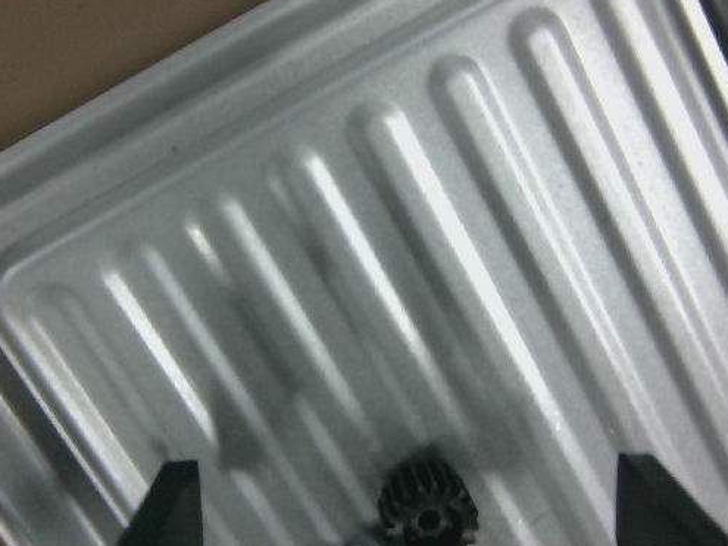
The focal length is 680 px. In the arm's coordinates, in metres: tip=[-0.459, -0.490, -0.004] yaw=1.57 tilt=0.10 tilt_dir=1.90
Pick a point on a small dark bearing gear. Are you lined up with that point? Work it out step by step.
Small dark bearing gear: at (428, 517)
Going straight down, the gripper lands at: (403, 473)
Offset right in the image ≈ 0.005 m
Offset up in the image ≈ -0.009 m
Image right, in the arm's axes = (cos(yaw), sin(yaw)) = (cos(1.57), sin(1.57)) = (0.001, 1.000)
Image up, in the arm's axes = (-sin(yaw), cos(yaw)) = (-1.000, 0.001)
Move = offset right × image right + offset up × image up = 0.005 × (0.001, 1.000) + (-0.009) × (-1.000, 0.001) = (0.009, 0.005) m
Goal = tip + move = (-0.459, -0.490) + (0.009, 0.005) = (-0.450, -0.485) m
Length of the move = √(0.009² + 0.005²) = 0.010 m
Lined up (within 0.02 m)? 0.010 < 0.02, so yes
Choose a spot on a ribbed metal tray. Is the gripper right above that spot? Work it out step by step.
Ribbed metal tray: at (174, 94)
Going straight down, the gripper lands at: (403, 473)
Offset right in the image ≈ -0.048 m
Offset up in the image ≈ 0.088 m
Image right, in the arm's axes = (cos(yaw), sin(yaw)) = (cos(1.57), sin(1.57)) = (0.001, 1.000)
Image up, in the arm's axes = (-sin(yaw), cos(yaw)) = (-1.000, 0.001)
Move = offset right × image right + offset up × image up = -0.048 × (0.001, 1.000) + 0.088 × (-1.000, 0.001) = (-0.088, -0.048) m
Goal = tip + move = (-0.459, -0.490) + (-0.088, -0.048) = (-0.547, -0.538) m
Length of the move = √((-0.088)² + (-0.048)²) = 0.100 m
Lined up (within 0.02 m)? 0.100 ≥ 0.02, so no
